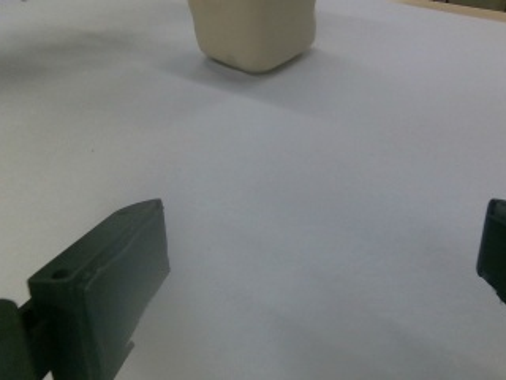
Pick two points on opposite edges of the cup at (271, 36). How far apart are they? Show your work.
Physical size ≈ 9.3 cm
Edge pixels: (196, 36), (313, 36)
Size in the image = 313 - 196 = 117 px
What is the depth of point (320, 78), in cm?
26.1
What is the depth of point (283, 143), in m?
0.20
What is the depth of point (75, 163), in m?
0.20
